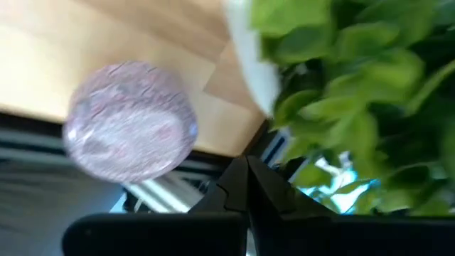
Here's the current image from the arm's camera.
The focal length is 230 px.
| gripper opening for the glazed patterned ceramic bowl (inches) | 2.3 |
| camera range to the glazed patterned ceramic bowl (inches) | 4.3 |
